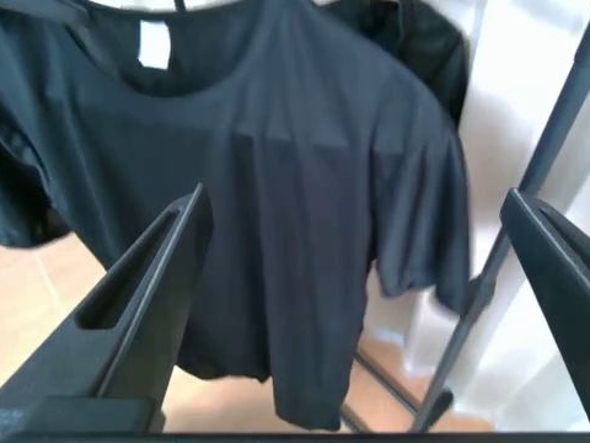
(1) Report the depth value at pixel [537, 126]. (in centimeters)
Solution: About 51.3 centimeters
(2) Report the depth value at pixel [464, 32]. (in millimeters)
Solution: About 526 millimeters
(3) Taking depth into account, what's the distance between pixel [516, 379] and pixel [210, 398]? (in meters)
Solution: About 0.864 meters
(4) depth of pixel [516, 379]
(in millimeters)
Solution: About 981 millimeters
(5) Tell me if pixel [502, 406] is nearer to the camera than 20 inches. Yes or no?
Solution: No
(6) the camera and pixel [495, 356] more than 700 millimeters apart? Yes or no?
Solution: Yes
